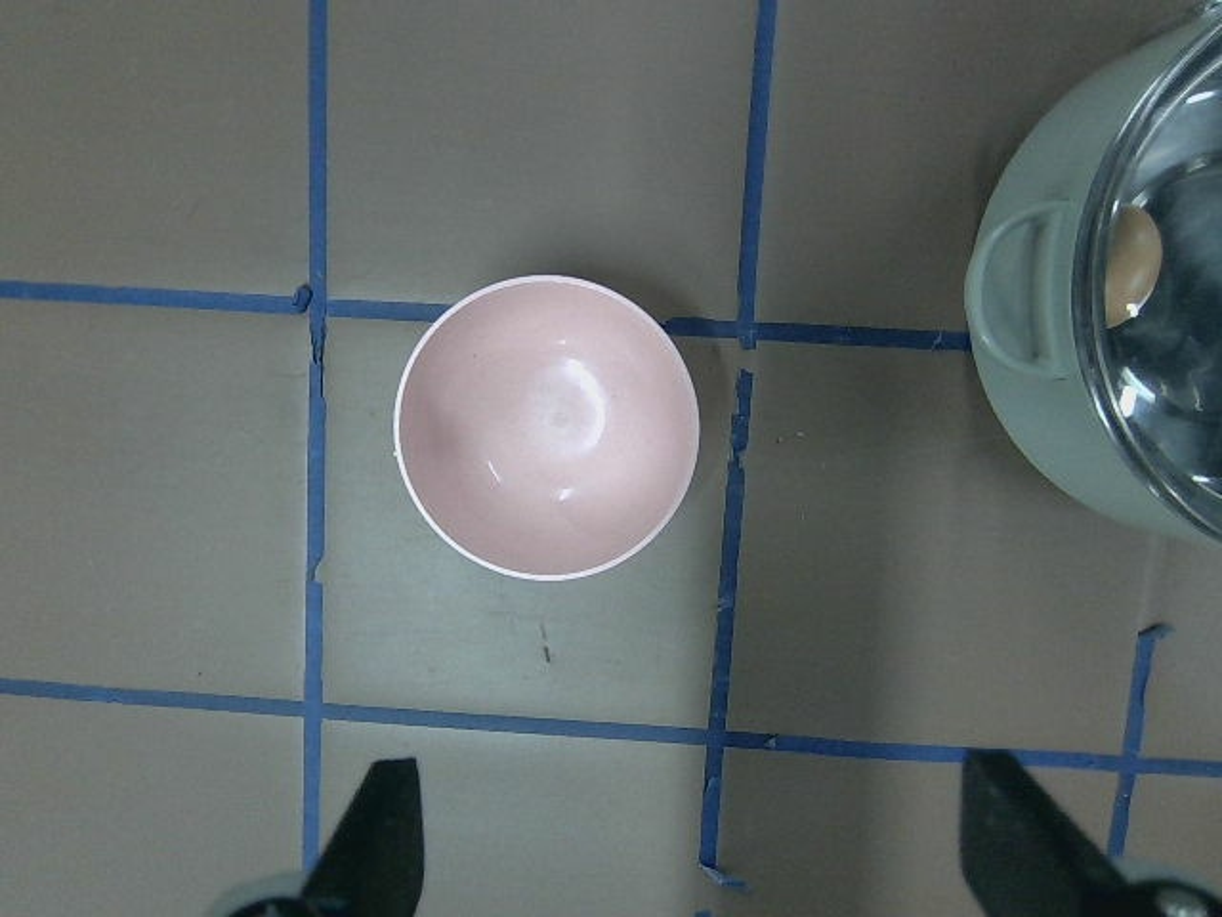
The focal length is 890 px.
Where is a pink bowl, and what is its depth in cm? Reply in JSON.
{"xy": [548, 419], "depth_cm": 48.6}
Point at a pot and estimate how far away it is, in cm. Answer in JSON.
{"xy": [1093, 295], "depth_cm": 35.0}
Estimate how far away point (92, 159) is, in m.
0.48
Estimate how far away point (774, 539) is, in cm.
50.0
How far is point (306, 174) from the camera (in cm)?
48.2
